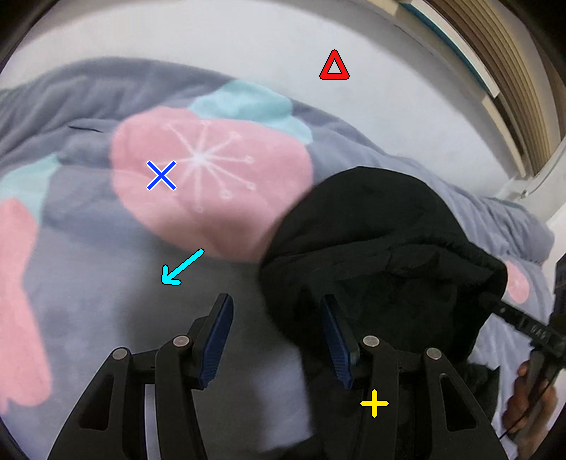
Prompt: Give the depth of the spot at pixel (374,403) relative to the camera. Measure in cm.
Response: 4.5 centimeters.

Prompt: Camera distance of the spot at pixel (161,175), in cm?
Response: Around 14.9 centimeters.

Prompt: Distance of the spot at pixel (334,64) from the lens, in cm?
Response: Its depth is about 20.2 centimeters.

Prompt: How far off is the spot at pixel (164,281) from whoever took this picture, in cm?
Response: Roughly 12.9 centimeters.

